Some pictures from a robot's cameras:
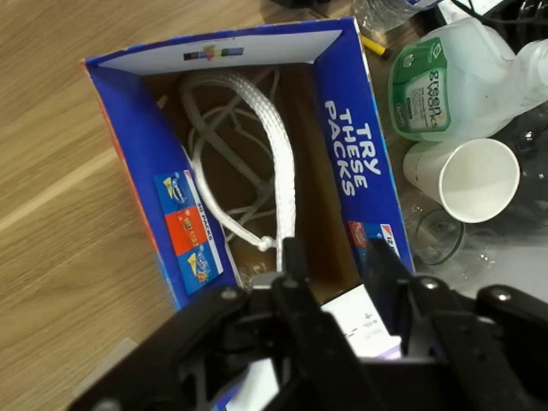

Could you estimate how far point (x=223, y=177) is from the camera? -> 19.0 inches
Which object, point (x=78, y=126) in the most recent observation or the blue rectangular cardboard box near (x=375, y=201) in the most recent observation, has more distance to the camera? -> Point (x=78, y=126) in the most recent observation
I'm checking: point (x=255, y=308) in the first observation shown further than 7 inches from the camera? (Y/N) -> N
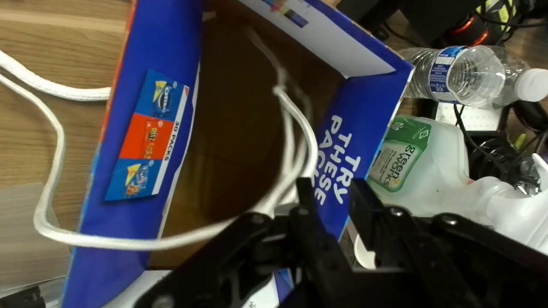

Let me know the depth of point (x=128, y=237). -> 8.6 inches
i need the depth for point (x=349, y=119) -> 9.4 inches
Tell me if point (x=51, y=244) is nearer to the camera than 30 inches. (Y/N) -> Y
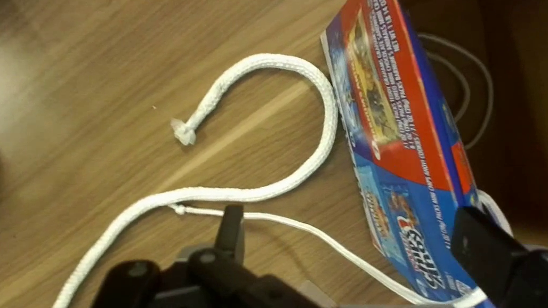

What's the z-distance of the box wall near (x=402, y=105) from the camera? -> 8.4 inches
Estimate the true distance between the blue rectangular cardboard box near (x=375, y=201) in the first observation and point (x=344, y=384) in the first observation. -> 9.5 inches
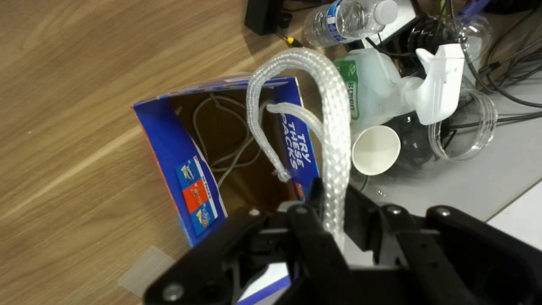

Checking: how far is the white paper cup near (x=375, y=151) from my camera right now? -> 21.9 inches
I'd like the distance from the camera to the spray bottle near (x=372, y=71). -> 18.4 inches
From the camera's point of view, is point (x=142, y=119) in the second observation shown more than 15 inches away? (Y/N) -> N
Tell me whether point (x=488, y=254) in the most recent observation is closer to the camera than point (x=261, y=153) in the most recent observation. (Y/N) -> Y
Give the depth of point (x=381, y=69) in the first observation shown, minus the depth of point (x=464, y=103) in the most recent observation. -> -4.1 inches
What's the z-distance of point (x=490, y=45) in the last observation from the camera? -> 26.0 inches
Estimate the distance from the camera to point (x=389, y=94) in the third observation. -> 8.9 inches
